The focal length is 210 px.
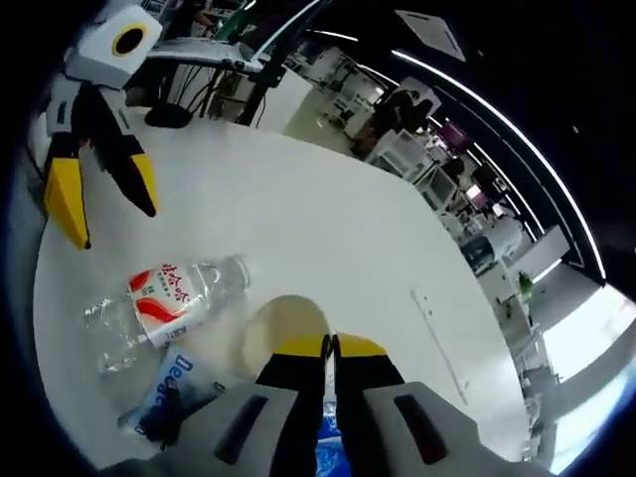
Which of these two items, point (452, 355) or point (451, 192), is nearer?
point (452, 355)

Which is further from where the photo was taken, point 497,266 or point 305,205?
point 497,266

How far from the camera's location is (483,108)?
9.960 feet

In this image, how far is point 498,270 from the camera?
2.07 m

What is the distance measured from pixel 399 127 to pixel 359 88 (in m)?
2.49

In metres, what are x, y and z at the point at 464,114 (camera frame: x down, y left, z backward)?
(-3.196, -3.427, -3.700)

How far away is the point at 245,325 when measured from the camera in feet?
0.57

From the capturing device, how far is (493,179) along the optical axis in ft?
7.53

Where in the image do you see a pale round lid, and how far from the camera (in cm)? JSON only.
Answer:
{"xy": [279, 328], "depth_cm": 13.2}

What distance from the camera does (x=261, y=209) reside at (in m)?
0.28

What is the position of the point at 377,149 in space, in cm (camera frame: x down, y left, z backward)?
(-131.8, -70.3, -272.6)

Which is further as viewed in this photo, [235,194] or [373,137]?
[373,137]

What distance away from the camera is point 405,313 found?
319mm

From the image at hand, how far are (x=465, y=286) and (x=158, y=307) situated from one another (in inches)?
29.89

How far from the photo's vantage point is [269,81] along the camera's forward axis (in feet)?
1.27

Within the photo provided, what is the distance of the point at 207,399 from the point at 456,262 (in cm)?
78.8

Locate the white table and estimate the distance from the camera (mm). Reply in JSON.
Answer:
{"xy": [298, 228], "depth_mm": 298}

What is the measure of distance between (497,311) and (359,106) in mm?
4829

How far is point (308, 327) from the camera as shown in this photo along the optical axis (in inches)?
4.98
